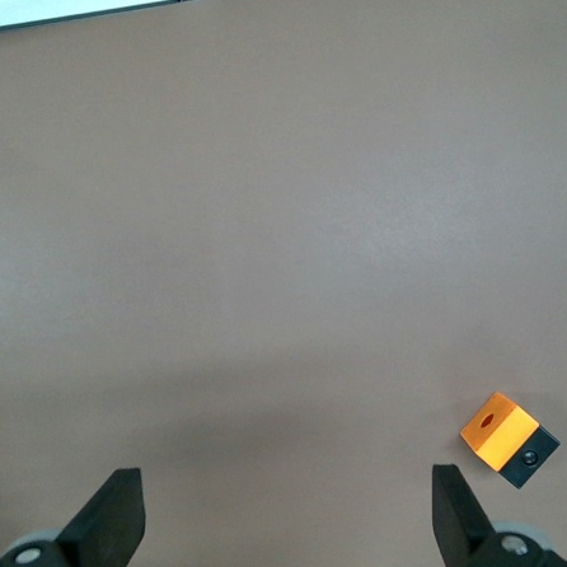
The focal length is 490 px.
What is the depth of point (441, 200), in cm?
60.5
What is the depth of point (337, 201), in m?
0.61
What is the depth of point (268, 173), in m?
0.61
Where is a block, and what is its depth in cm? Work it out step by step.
Position in the image: (502, 434)
Endpoints: (478, 412), (539, 466)
Size in pixels = sqrt((539 - 478)**2 + (466 - 412)**2) = 81 px
Real size ~ 8.8 cm
Depth = focal length * real size / size in pixels = 490 * 8.8 / 81 = 53.2 cm
